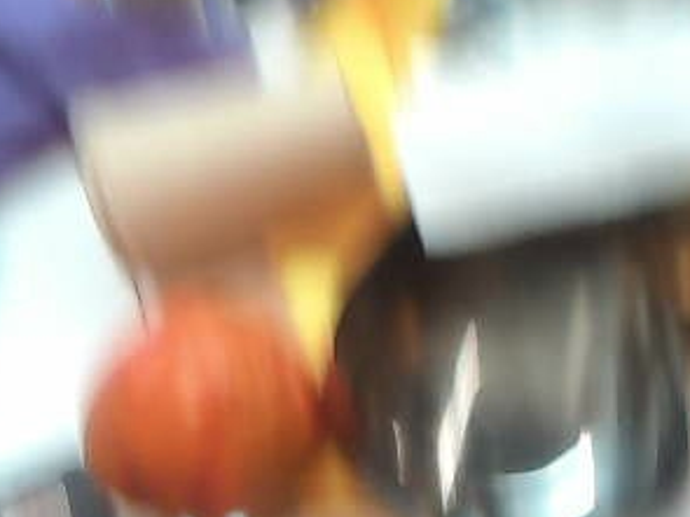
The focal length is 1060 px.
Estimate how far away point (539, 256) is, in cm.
37.7
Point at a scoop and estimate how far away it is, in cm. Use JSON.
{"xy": [511, 377], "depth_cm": 34.9}
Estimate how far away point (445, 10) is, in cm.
47.8
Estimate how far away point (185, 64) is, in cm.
47.1
